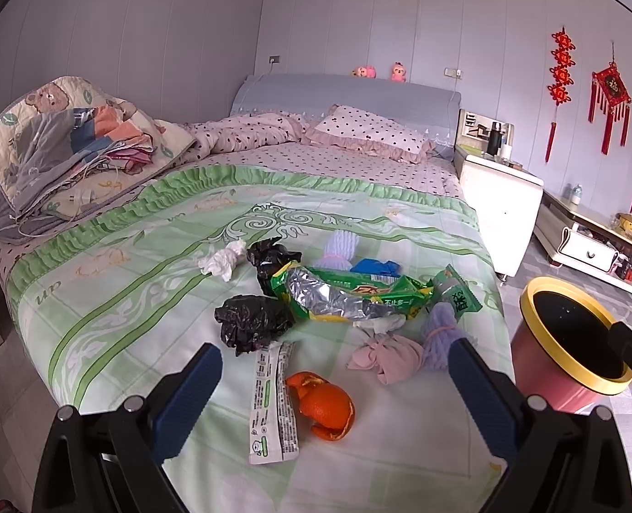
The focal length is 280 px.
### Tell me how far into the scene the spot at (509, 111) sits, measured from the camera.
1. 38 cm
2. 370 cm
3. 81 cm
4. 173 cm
4

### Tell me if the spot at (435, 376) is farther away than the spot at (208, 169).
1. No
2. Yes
1

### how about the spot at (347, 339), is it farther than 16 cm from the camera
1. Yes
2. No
1

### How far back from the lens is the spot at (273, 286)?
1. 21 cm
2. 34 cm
2

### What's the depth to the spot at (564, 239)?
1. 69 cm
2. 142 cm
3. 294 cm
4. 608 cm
2

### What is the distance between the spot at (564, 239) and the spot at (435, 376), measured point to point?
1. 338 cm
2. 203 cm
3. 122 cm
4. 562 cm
2

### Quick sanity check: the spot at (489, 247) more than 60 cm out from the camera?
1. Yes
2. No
1

